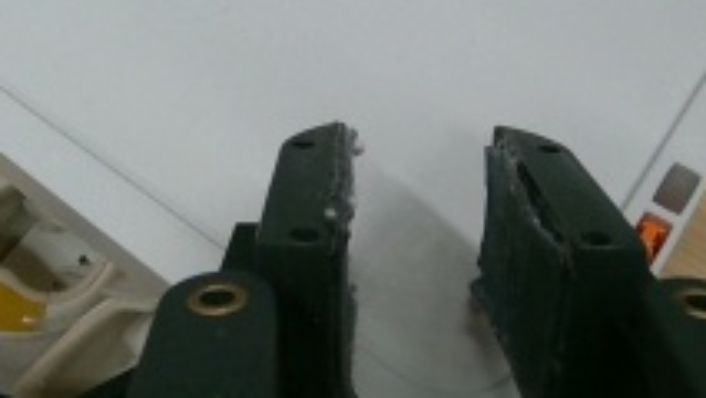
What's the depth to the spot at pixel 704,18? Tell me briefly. Close to 4.9 inches.
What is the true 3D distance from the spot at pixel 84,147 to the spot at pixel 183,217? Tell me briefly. Roughly 0.9 inches.
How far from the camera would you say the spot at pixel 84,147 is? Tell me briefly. Estimated at 4.5 inches.
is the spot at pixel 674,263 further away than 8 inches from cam yes
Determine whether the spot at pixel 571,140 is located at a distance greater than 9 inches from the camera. no
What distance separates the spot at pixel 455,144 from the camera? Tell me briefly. Around 4.3 inches.
